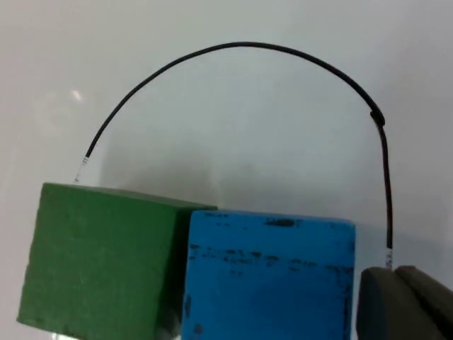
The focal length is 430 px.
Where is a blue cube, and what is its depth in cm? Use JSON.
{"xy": [270, 276], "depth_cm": 12.8}
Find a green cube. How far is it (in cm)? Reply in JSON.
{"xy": [106, 270], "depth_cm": 14.3}
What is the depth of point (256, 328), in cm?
12.7
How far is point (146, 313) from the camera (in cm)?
13.9
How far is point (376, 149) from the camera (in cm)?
17.4
